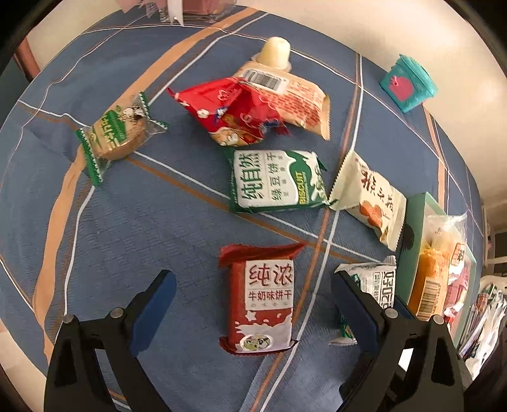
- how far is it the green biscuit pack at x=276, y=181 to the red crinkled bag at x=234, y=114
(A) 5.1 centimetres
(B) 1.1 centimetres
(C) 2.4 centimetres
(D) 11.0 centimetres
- A
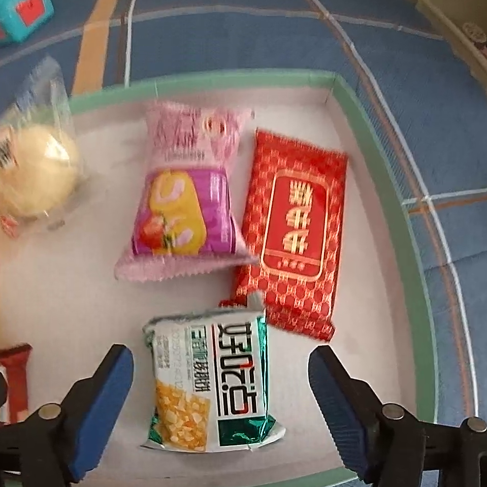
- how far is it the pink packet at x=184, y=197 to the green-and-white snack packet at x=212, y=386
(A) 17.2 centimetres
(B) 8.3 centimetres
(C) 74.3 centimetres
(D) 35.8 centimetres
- B
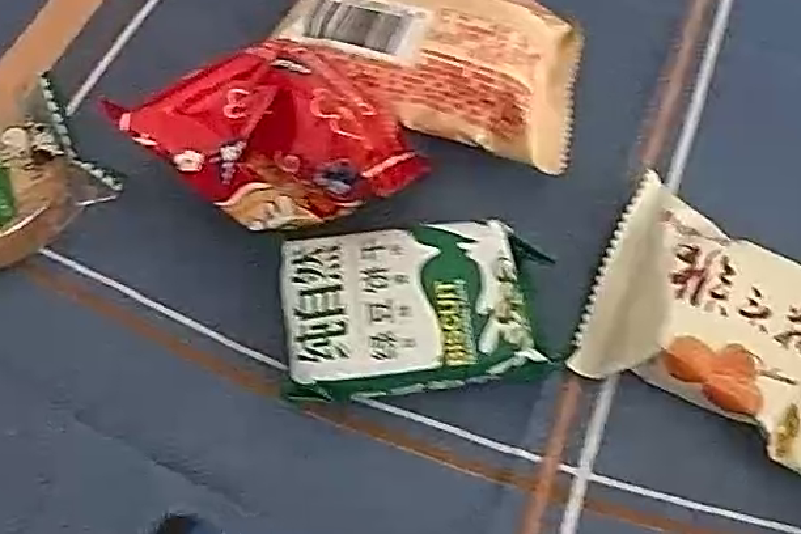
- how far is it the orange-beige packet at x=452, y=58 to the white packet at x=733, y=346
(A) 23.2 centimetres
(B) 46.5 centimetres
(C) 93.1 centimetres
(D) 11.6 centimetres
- D
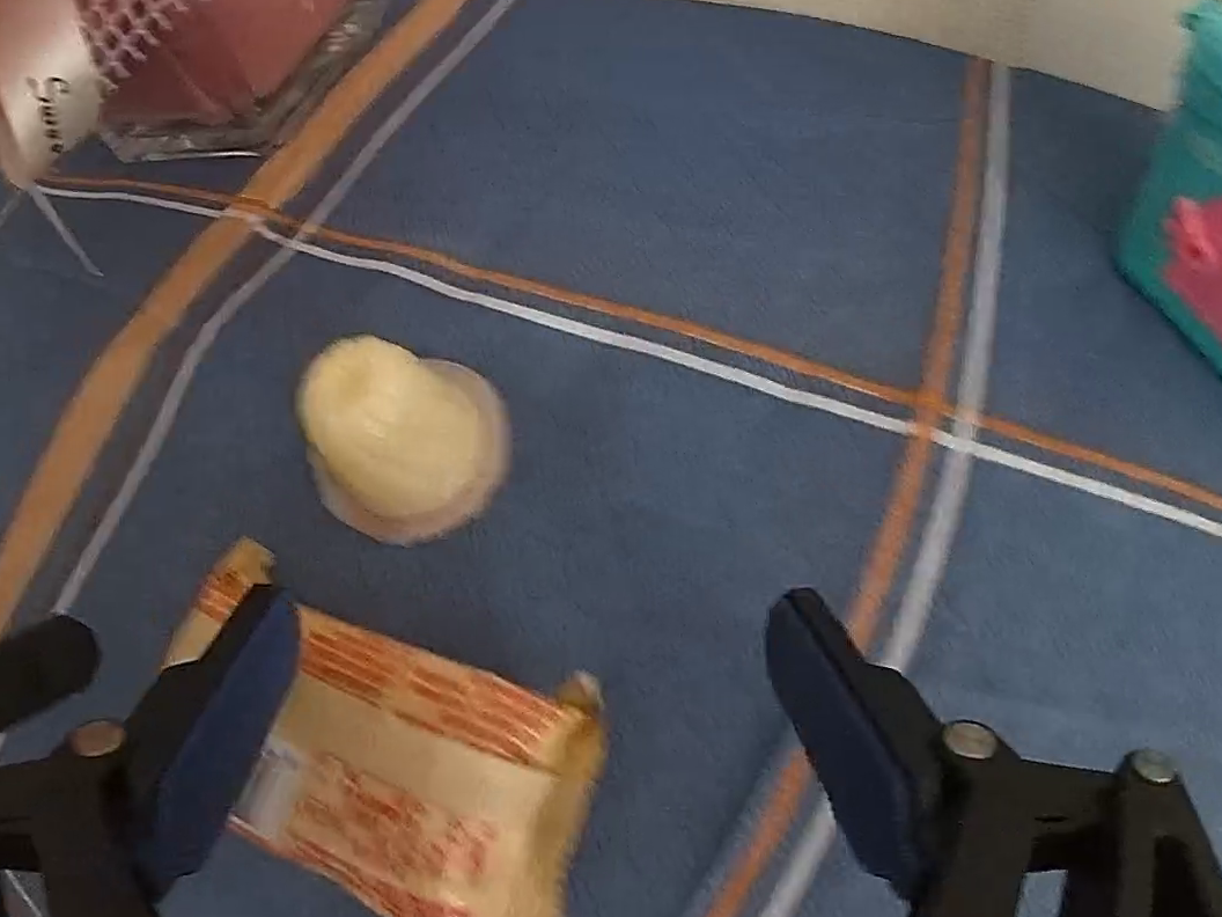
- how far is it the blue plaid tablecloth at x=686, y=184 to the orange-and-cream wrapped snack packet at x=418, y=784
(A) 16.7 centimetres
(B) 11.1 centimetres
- A
